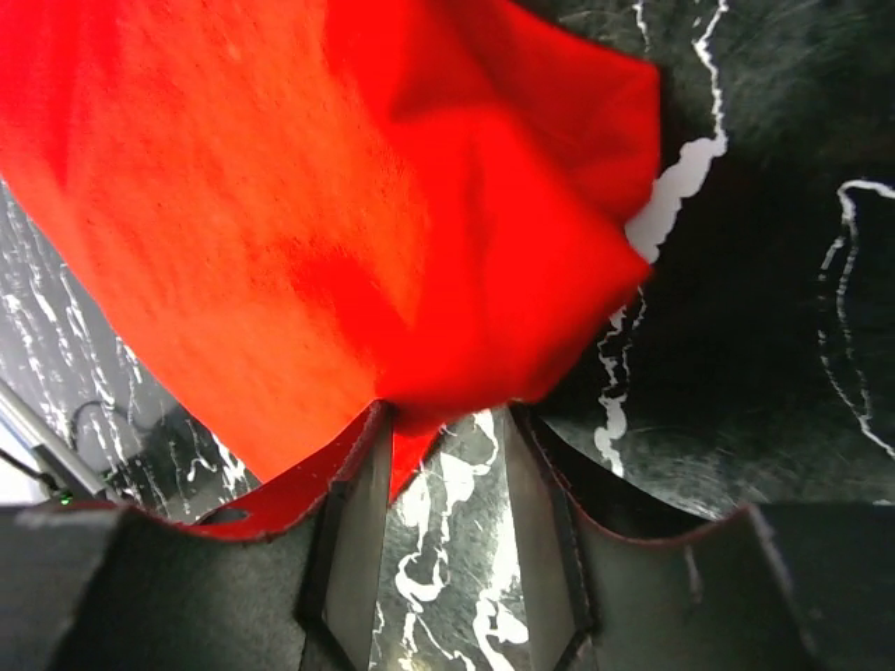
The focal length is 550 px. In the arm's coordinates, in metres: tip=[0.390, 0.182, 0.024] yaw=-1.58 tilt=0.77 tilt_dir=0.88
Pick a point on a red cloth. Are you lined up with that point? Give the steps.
Red cloth: pixel (325, 206)
Spot straight below the gripper: (446, 412)
Offset right in the picture ≈ -0.028 m
Offset up in the picture ≈ 0.055 m
Picture right, in the arm's axes = (cos(yaw), sin(yaw)) = (cos(-1.58), sin(-1.58)) = (-0.009, -1.000)
Picture up, in the arm's axes = (-sin(yaw), cos(yaw)) = (1.000, -0.009)
Move = offset right × picture right + offset up × picture up = -0.028 × (-0.009, -1.000) + 0.055 × (1.000, -0.009) = (0.055, 0.028) m
Target = tip + move = (0.390, 0.182) + (0.055, 0.028) = (0.445, 0.210) m
Distance to move = √(0.055² + 0.028²) = 0.062 m
Lined up (within 0.02 m)? 0.062 ≥ 0.02, so no
